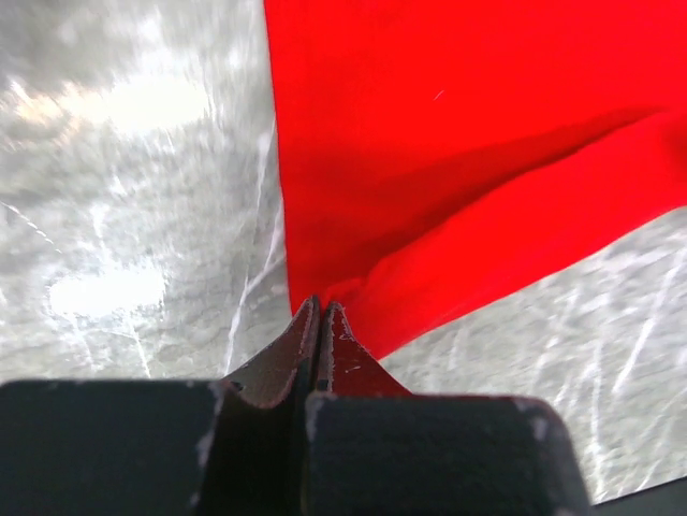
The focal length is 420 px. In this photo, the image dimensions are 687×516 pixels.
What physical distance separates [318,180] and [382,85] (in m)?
0.056

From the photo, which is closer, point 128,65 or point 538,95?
point 128,65

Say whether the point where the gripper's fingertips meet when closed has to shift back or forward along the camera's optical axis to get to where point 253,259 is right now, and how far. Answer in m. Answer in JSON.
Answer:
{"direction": "forward", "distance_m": 0.063}

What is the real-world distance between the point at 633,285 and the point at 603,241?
55 mm

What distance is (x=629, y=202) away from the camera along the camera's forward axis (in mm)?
258

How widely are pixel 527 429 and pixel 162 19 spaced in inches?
8.07

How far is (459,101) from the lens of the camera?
0.219 metres

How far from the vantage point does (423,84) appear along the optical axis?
0.211 meters

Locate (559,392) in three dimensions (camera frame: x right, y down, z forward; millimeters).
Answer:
(155, 94, 296)

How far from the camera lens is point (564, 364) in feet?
0.952

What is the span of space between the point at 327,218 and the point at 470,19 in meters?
0.123

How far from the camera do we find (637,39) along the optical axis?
23.5 centimetres

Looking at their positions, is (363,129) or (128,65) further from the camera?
(363,129)

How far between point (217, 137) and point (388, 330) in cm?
13.4

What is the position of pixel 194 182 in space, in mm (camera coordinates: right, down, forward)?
(-69, -37, 195)

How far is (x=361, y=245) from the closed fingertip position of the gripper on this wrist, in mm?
82

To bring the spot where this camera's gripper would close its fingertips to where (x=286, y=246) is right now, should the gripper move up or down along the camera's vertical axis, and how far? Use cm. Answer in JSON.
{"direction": "up", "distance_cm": 2.5}

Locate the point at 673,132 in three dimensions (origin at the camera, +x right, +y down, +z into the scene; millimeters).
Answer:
(202, -78, 253)

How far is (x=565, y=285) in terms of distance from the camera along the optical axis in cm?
27.3

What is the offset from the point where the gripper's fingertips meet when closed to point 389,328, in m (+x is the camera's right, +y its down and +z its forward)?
(0.032, 0.020, 0.087)

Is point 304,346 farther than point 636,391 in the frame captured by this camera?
No

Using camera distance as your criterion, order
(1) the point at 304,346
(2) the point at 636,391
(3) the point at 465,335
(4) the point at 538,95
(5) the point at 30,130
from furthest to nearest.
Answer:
(2) the point at 636,391 > (3) the point at 465,335 > (4) the point at 538,95 > (5) the point at 30,130 > (1) the point at 304,346

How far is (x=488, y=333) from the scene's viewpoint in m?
0.265

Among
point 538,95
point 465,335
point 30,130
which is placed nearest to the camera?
point 30,130

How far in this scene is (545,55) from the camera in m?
0.224

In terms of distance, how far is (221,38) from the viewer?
184mm

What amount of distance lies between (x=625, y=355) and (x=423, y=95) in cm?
24.5
